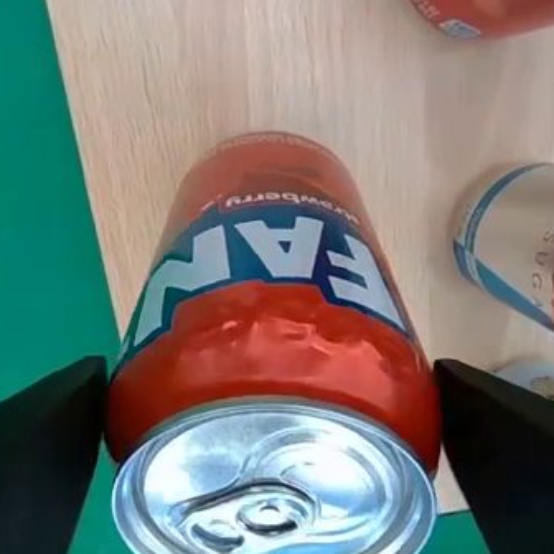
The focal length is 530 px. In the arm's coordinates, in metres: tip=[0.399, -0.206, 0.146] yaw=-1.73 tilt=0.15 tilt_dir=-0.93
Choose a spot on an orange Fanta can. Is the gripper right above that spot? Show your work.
Orange Fanta can: pixel (267, 360)
Going straight down, the gripper lands at: (272, 380)
Gap right in the picture ≈ -0.007 m
Gap up in the picture ≈ 0.016 m
Picture right, in the arm's axes = (cos(yaw), sin(yaw)) = (cos(-1.73), sin(-1.73)) = (-0.159, -0.987)
Picture up, in the arm's axes = (-sin(yaw), cos(yaw)) = (0.987, -0.159)
Move = gap right × picture right + gap up × picture up = -0.007 × (-0.159, -0.987) + 0.016 × (0.987, -0.159) = (0.017, 0.004) m
Target = tip + move = (0.399, -0.206) + (0.017, 0.004) = (0.416, -0.202) m
Length of the move = √(0.017² + 0.004²) = 0.017 m
Lined up (within 0.02 m)? 0.017 < 0.02, so yes
